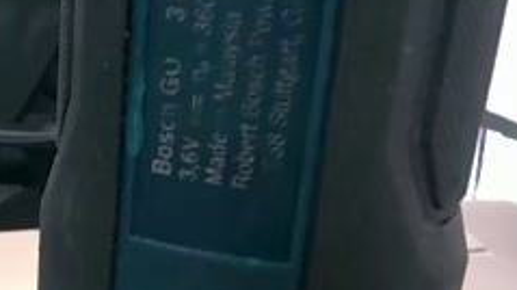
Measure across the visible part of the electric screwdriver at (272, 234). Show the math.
Physical size ~ 3.4 cm
Edge pixels: (42, 218), (465, 248)
Size in pixels = sqrt((465 - 42)**2 + (248 - 218)**2) = 424 px
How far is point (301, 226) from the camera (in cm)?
6.1
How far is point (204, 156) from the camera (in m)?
0.06
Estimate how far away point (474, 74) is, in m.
0.06
